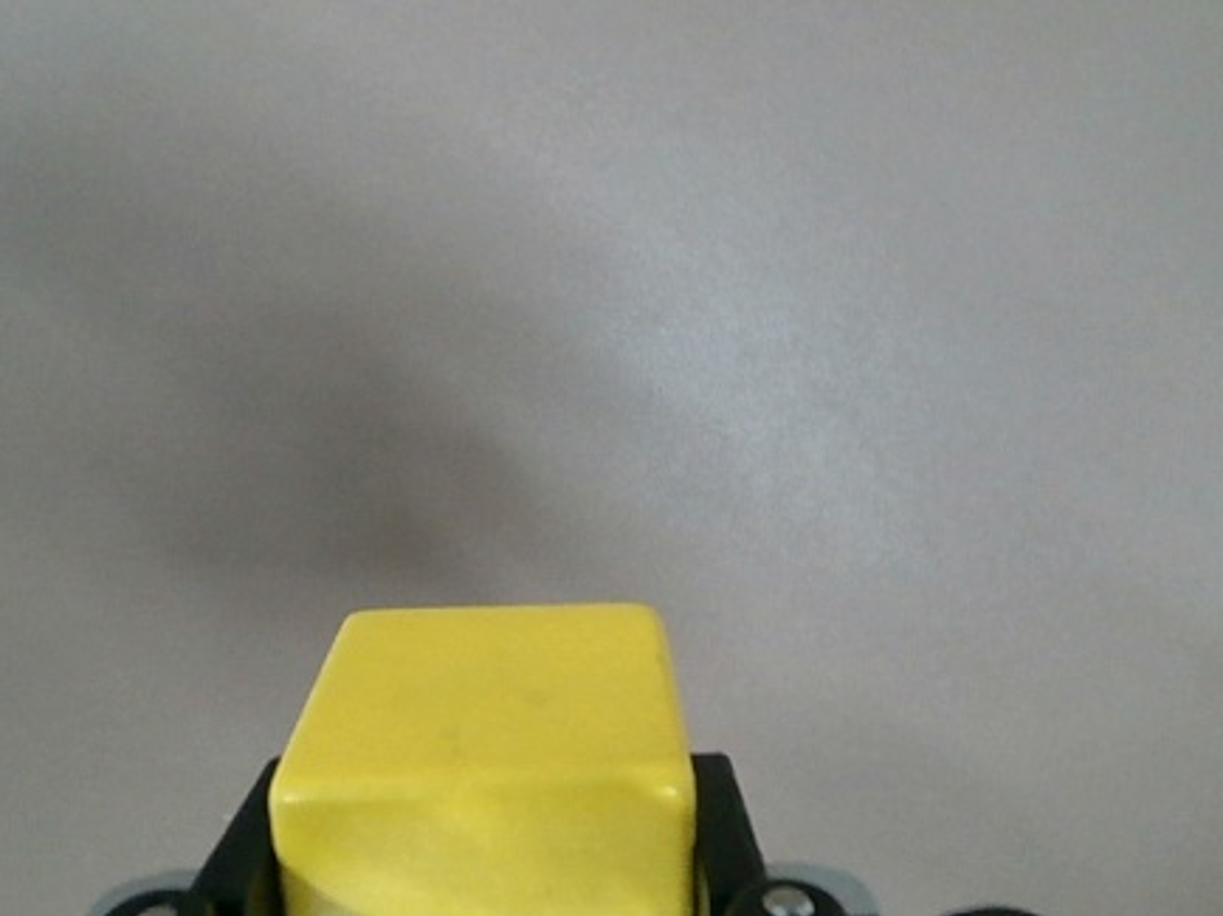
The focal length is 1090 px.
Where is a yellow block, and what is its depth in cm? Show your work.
Location: (486, 784)
Opposite edges: (277, 844), (691, 844)
Span in pixels = 691 - 277 = 414 px
Real span: about 4.9 cm
Depth = focal length * real span / span in pixels = 1090 * 4.9 / 414 = 12.9 cm
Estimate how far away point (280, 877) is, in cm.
13.2
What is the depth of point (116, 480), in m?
0.289
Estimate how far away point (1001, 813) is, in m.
0.307
